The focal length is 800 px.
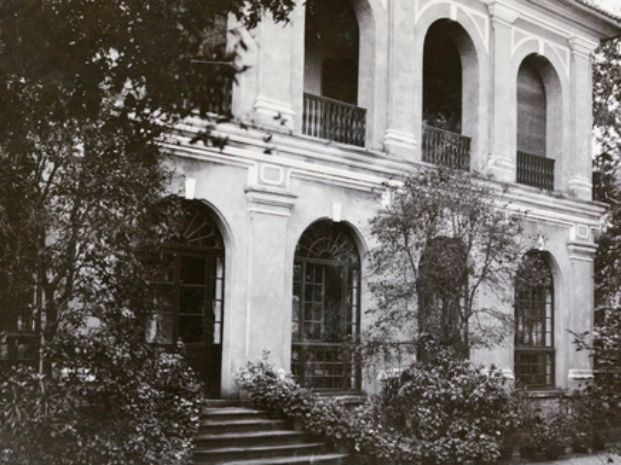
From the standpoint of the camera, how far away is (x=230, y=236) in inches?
413

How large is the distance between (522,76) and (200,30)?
11464mm

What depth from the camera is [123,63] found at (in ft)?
14.7

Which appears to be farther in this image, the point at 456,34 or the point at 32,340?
the point at 456,34

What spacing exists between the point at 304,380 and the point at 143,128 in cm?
698

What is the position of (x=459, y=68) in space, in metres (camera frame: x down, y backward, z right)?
(-2.89, -14.09, 2.62)

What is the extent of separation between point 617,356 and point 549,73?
11.0m

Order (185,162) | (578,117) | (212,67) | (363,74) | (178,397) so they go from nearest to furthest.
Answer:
(212,67) < (178,397) < (185,162) < (363,74) < (578,117)

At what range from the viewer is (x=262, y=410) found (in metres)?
9.93

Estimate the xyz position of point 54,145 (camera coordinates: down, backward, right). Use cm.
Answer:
(-59, -555, -173)

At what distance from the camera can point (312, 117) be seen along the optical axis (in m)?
11.9

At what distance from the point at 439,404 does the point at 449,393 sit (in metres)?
0.19

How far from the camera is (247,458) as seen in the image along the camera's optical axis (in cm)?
887

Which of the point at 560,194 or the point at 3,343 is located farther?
the point at 560,194

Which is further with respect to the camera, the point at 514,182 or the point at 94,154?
the point at 514,182

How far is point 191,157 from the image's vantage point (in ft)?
33.1

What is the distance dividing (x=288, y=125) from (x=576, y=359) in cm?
710

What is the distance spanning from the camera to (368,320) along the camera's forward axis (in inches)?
460

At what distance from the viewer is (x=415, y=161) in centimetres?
1252

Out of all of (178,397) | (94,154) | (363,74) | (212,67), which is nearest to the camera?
(212,67)

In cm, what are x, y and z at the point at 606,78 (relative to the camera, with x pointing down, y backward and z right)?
(-268, -1380, 514)

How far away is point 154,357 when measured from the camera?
7089 millimetres

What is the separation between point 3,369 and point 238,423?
391 centimetres
